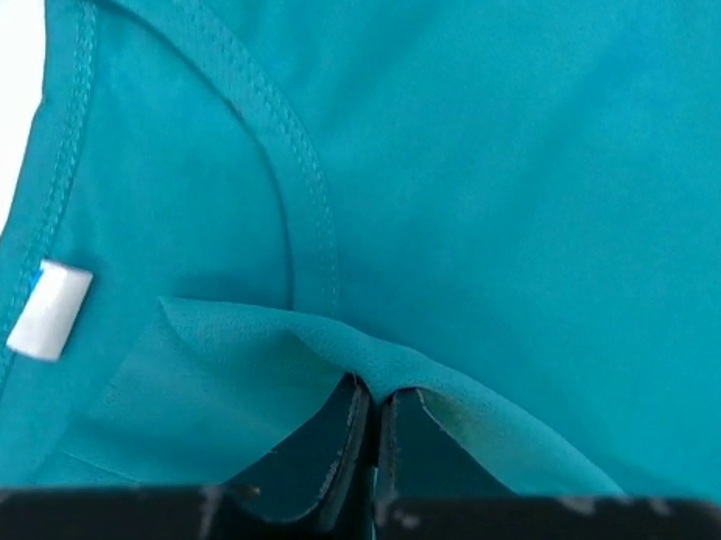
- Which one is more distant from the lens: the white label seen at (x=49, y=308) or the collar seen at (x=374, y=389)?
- The white label.
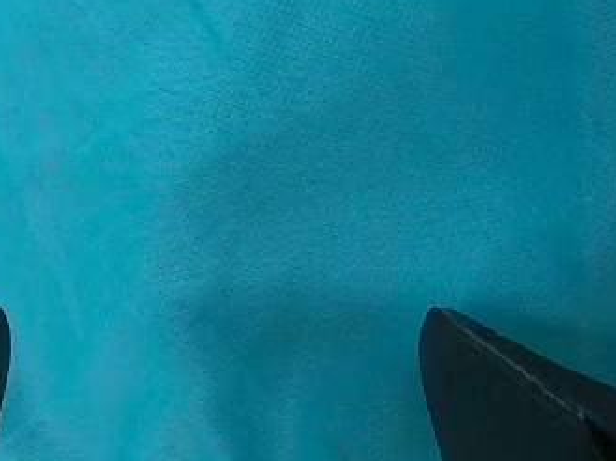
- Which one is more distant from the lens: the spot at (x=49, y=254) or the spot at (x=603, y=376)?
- The spot at (x=49, y=254).
